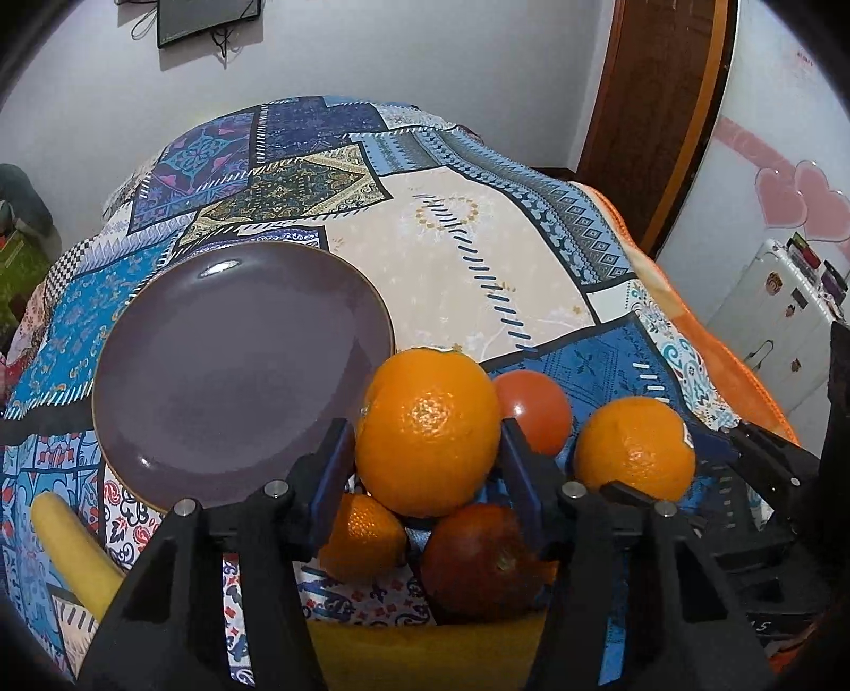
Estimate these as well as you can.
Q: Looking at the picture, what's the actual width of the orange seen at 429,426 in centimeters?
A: 4.7 centimetres.
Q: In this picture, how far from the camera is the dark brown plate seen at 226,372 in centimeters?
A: 16.1 centimetres.
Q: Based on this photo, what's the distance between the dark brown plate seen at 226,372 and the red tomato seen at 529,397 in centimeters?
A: 16.1 centimetres.
